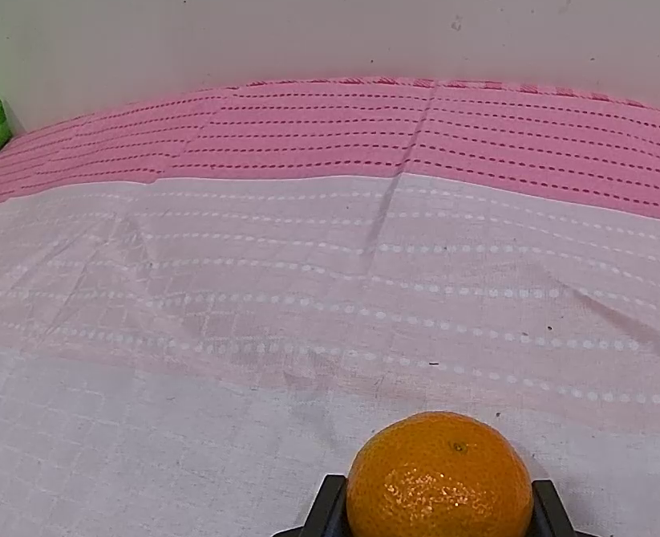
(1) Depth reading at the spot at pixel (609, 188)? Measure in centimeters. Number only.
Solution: 21.3
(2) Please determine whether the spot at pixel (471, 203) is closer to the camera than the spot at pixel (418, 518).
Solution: Nope.
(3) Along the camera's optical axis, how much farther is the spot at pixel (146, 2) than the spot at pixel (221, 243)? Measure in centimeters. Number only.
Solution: 13.8
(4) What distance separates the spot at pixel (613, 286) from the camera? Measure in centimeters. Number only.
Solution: 16.0
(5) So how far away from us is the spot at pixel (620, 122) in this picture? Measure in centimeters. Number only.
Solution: 26.6
